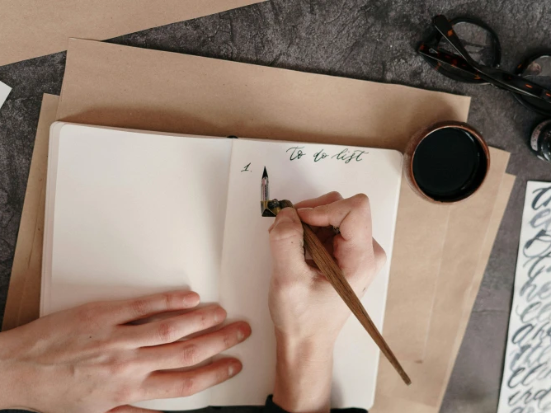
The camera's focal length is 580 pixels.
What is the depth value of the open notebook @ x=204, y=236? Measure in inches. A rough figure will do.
roughly 17 inches
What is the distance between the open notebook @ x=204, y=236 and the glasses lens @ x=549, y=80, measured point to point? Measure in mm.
roughly 297 millimeters
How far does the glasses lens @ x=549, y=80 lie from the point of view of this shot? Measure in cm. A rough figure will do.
roughly 46 centimeters
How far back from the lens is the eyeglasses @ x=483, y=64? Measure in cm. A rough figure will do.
roughly 45 centimeters
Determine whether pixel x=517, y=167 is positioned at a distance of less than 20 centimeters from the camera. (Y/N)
N
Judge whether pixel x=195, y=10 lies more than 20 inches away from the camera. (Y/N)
N
